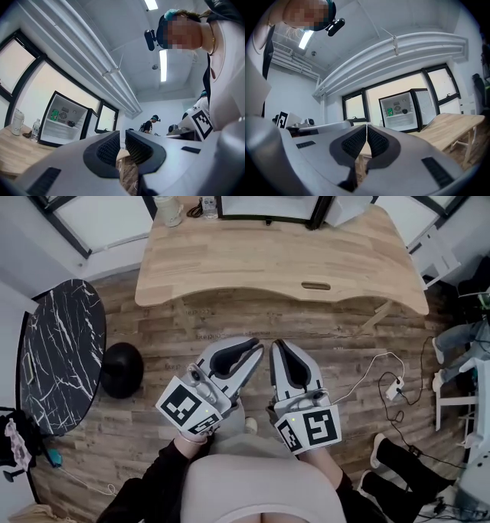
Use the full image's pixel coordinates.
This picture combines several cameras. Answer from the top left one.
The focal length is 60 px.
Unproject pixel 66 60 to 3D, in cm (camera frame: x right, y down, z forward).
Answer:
(-90.0, -60.7, 73.2)

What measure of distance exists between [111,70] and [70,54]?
2.654ft

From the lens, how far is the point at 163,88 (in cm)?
316.6

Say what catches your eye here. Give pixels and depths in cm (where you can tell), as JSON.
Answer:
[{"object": "bottle", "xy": [35, 129]}, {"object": "fridge", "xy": [65, 119], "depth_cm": 57.3}]

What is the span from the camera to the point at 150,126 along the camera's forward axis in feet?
4.843

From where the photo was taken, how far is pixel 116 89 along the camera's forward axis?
173.0 cm

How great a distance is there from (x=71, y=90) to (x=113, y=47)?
5.849 ft

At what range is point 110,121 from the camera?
2.054 metres

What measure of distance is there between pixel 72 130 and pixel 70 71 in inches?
39.56

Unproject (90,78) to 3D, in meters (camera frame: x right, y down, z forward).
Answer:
(-0.652, -0.404, 1.188)

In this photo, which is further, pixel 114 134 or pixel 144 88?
pixel 144 88

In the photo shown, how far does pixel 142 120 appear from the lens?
112.30 inches

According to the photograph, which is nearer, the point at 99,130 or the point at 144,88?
the point at 99,130

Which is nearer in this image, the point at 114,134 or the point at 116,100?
the point at 114,134

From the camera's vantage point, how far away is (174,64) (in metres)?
1.912

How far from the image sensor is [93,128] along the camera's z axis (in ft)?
2.763

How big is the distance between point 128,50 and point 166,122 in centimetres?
315.7

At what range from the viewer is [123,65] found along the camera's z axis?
2.386 meters
